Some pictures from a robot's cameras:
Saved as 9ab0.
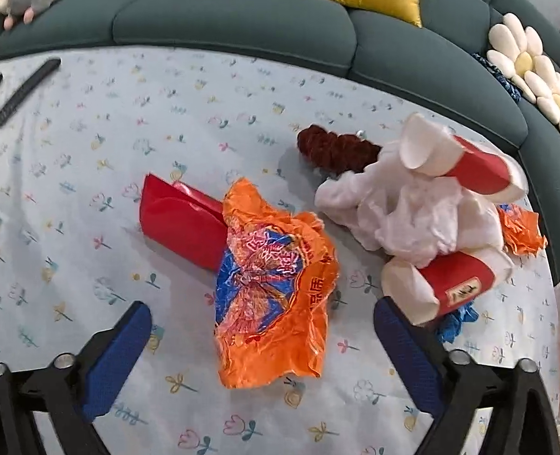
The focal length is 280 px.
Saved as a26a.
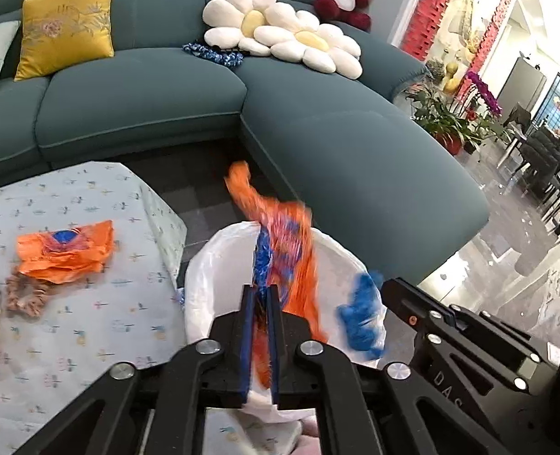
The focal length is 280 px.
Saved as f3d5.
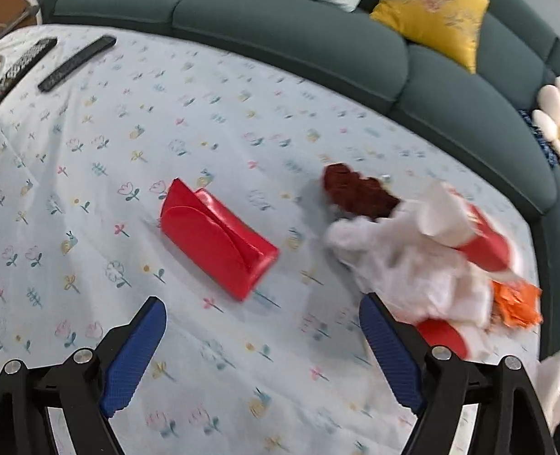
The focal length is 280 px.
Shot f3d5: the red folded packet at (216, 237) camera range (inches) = 7
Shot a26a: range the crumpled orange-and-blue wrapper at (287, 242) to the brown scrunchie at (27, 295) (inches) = 13
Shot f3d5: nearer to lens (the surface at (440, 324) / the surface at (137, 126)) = surface at (440, 324)
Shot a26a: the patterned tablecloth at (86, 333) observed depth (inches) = 10
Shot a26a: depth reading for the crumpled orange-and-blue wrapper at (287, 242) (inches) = 6
